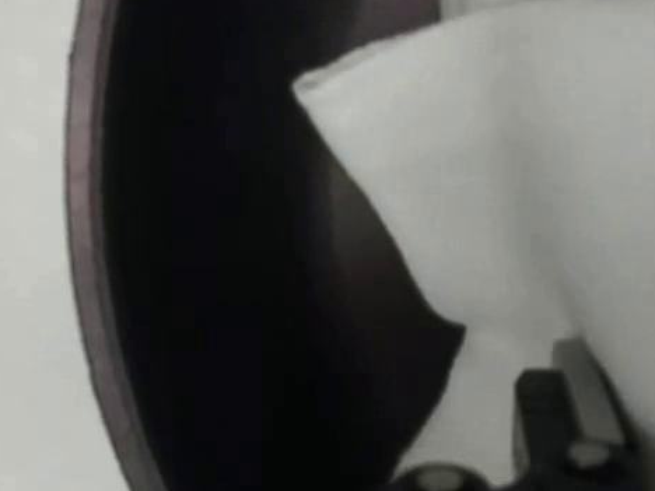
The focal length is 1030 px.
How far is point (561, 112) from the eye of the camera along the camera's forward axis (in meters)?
0.15

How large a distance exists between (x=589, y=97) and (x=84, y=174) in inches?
3.66

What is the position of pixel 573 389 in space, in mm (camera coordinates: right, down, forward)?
(36, 21, 147)

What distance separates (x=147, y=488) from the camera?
197 mm

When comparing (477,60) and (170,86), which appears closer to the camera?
(477,60)

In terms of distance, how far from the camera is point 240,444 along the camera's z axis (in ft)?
0.72

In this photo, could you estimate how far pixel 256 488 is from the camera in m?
0.22

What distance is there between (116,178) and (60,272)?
0.07 metres

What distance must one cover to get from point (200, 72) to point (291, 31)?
2.6 centimetres

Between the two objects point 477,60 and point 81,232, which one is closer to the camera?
point 477,60

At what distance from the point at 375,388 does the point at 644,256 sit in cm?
11.1

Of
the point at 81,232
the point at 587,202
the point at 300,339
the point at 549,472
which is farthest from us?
the point at 300,339

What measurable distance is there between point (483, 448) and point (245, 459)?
6.7 centimetres

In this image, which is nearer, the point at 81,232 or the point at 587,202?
the point at 587,202

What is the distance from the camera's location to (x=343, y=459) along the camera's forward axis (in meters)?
0.24

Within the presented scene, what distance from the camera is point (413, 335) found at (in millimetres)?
240

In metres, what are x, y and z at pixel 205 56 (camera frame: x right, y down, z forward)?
(-0.024, -0.038, 0.211)

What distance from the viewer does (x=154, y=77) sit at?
20.0cm

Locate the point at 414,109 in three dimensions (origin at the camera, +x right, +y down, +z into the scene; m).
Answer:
(0.014, -0.021, 0.160)

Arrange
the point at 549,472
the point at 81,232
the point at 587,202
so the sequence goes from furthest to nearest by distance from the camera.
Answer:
the point at 81,232
the point at 587,202
the point at 549,472

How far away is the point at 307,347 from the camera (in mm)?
237

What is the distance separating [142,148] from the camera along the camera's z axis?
0.20m

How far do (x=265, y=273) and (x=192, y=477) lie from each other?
4.9 cm
